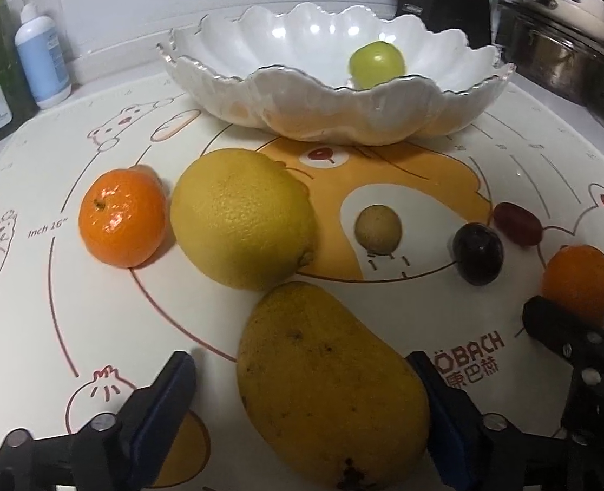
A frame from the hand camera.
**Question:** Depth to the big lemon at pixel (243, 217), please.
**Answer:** 0.111 metres

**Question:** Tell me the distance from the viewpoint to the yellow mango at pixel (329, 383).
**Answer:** 0.082 metres

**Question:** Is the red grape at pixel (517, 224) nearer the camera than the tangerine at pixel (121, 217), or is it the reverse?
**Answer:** The tangerine

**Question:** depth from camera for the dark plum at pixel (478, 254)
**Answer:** 0.136 metres

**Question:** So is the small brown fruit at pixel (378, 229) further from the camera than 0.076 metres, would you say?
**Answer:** Yes

